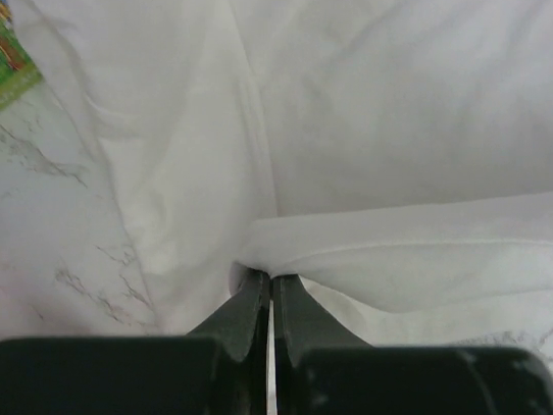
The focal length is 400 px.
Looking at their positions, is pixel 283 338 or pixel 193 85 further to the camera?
pixel 193 85

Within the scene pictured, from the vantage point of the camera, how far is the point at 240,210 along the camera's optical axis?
22.9cm

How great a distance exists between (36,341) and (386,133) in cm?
19.6

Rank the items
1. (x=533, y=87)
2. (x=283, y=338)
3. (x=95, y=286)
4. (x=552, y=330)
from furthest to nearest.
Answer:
(x=95, y=286), (x=552, y=330), (x=533, y=87), (x=283, y=338)

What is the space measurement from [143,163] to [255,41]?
0.287 feet

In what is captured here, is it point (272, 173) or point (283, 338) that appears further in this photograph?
point (272, 173)

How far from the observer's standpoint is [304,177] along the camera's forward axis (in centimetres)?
22.0

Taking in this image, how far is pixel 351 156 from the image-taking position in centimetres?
21.3

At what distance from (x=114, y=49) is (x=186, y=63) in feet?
0.112

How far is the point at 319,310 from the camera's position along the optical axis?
0.304 ft

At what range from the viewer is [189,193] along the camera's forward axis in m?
0.226

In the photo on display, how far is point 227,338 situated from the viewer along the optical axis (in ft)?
0.249

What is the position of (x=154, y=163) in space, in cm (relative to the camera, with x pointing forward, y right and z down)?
(21.9, -6.7, -2.4)

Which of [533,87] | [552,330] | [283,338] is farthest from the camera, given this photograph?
[552,330]

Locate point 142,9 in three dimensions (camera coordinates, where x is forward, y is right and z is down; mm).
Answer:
(192, -64, -95)

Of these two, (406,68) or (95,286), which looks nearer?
(406,68)

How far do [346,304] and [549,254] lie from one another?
10.7cm

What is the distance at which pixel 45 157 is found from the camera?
0.239 meters

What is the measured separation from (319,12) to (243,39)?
0.040 metres

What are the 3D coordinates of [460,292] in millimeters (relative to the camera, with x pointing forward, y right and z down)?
(213, 99, 46)

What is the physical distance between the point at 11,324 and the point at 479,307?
305 millimetres

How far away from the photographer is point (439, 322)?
0.734 feet

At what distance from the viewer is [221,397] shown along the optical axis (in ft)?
0.131
